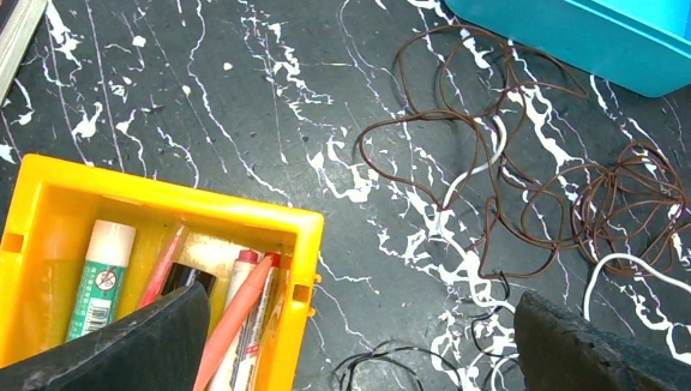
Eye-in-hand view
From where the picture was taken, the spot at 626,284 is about 33.4cm away.
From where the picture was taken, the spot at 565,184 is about 33.6cm away.
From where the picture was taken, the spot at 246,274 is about 27.0cm away.
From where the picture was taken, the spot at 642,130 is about 35.5cm away.
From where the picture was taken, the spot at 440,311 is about 30.6cm away.
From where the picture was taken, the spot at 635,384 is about 7.9cm away.
